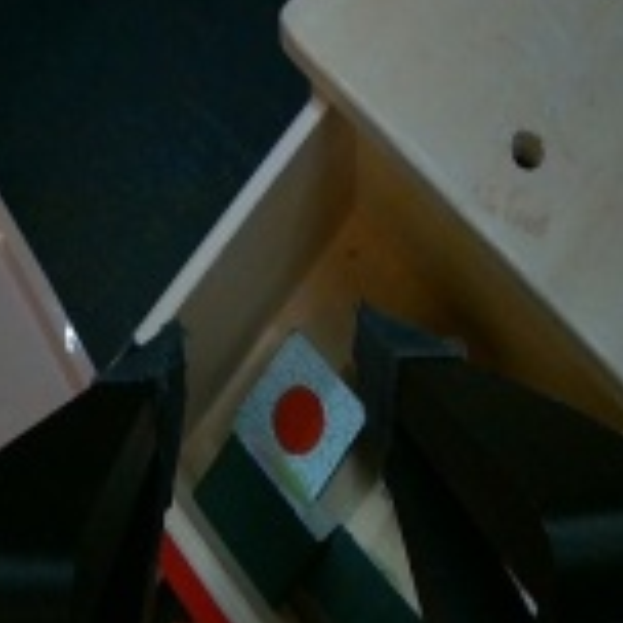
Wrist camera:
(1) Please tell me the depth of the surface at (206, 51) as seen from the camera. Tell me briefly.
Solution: Along the camera's viewing axis, the surface at (206, 51) is 29.2 centimetres out.
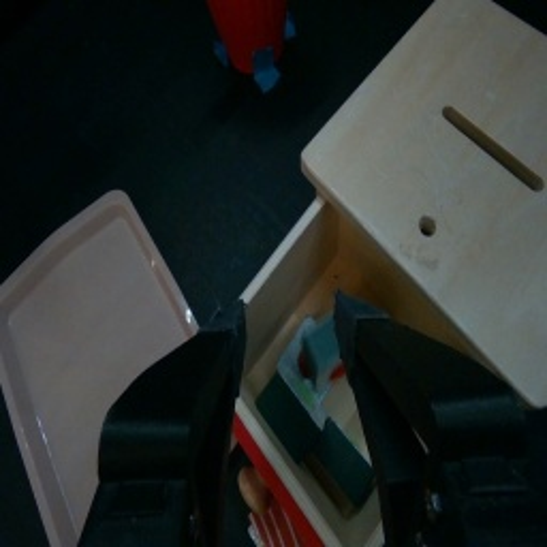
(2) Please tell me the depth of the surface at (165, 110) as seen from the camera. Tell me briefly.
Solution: Along the camera's viewing axis, the surface at (165, 110) is 34.0 centimetres out.
